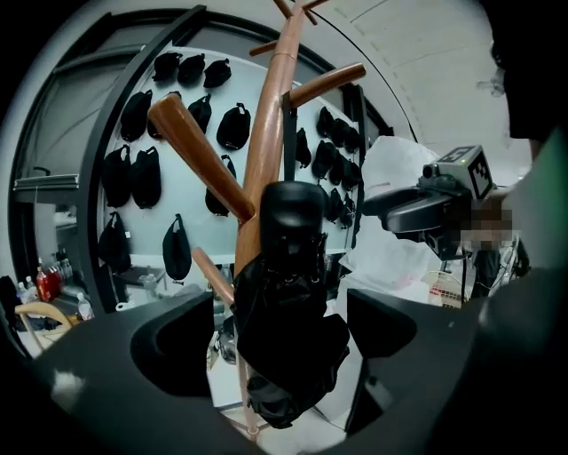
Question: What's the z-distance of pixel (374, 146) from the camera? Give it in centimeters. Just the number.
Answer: 38.0

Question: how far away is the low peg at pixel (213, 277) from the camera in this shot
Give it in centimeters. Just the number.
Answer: 14.5

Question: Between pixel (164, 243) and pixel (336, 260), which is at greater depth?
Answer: pixel (336, 260)

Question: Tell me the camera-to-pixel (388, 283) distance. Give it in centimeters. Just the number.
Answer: 33.8

